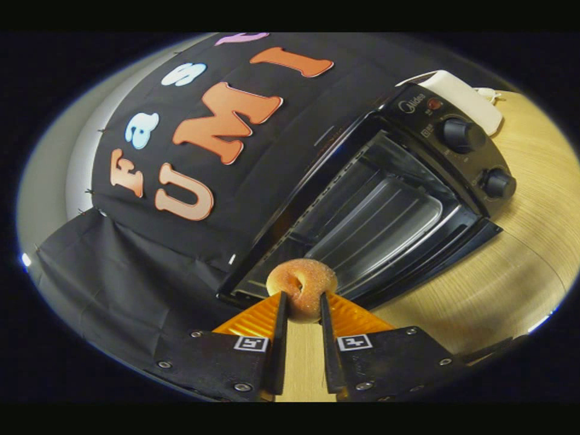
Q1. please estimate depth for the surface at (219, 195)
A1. 69.8 cm

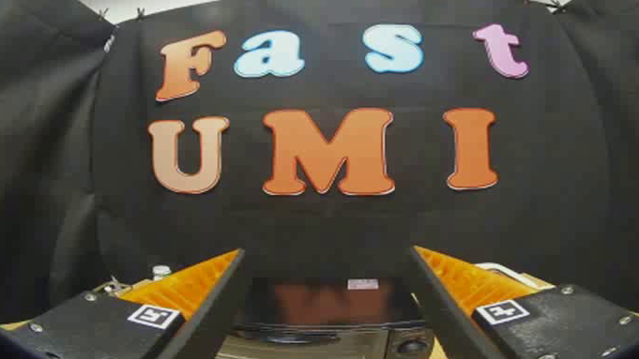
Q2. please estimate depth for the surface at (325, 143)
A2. 78.4 cm

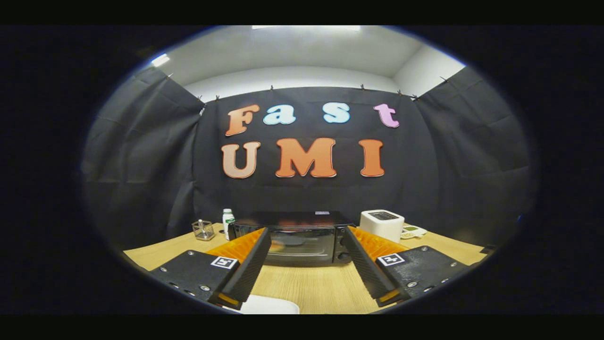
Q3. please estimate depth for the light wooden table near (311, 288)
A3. 31.7 cm

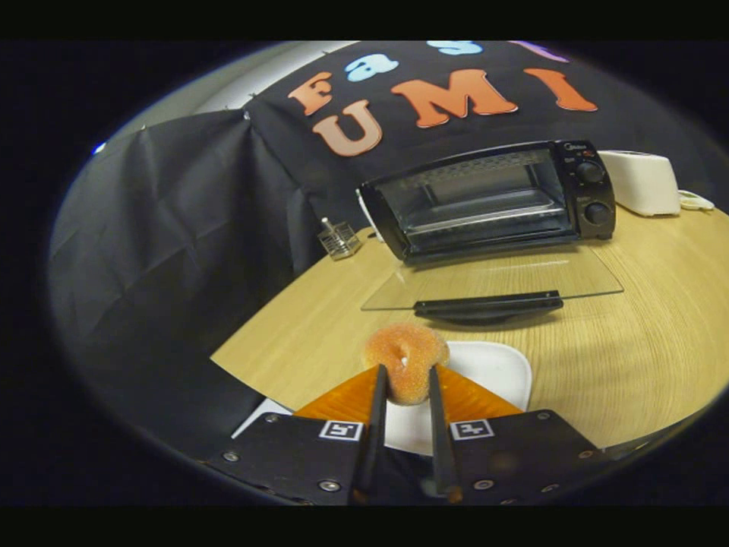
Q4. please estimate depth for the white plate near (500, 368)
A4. 19.0 cm

